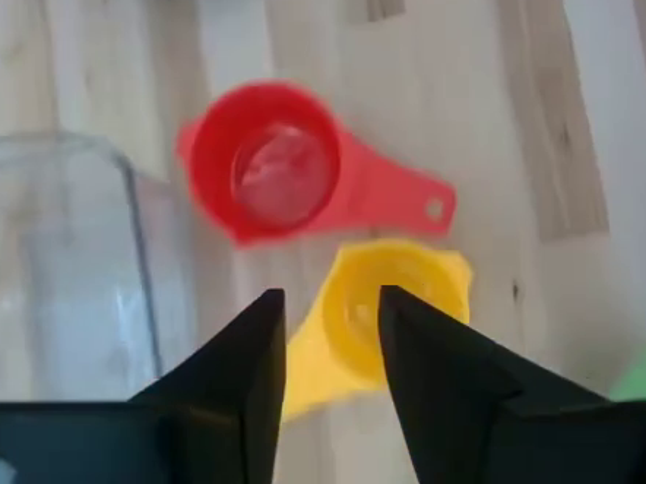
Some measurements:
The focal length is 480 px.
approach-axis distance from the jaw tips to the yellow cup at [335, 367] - 11 cm
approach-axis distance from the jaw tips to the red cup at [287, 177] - 19 cm
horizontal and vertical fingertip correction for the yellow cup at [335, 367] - 1 cm right / 10 cm down
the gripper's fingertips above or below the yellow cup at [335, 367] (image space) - above
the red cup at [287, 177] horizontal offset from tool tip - 1 cm left
